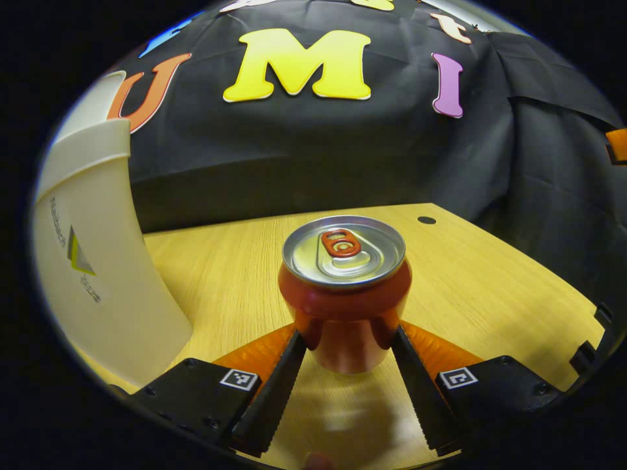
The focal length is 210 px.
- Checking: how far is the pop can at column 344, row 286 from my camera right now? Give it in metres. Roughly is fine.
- 0.08 metres
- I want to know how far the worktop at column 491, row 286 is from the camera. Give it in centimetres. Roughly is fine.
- 24 centimetres
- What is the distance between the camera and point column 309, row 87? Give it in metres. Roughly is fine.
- 0.38 metres
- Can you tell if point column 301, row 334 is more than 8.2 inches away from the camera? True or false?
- false
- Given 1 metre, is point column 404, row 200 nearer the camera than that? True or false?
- true
